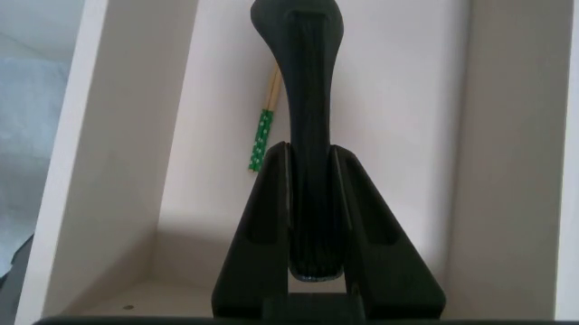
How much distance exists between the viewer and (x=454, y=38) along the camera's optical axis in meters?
0.36

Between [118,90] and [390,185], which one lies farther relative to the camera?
[390,185]

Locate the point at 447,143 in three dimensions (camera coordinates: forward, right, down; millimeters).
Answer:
(346, 188, -22)

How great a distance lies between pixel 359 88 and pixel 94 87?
27.7 cm

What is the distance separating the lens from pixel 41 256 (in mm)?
202

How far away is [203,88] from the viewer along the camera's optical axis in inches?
14.18

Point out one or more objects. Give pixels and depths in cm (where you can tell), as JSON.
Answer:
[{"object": "chopsticks", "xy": [263, 135], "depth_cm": 34.6}, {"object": "drawer", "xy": [118, 143], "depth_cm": 25.7}, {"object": "black utensil", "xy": [301, 62]}]

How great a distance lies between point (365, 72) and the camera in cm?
36.6

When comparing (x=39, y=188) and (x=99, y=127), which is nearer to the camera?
(x=99, y=127)

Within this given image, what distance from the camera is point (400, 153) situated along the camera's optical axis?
35.0cm

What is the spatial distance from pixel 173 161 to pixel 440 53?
0.35m

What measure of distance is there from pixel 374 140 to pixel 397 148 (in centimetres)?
2.8

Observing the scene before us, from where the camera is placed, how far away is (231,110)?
0.36 meters

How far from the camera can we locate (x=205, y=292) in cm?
33.4

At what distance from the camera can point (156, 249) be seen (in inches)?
13.52

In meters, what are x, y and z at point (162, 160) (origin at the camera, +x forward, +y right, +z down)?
(0.336, -0.143, -0.002)

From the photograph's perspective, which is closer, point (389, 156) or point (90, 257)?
point (90, 257)

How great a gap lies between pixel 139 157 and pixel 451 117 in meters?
0.35
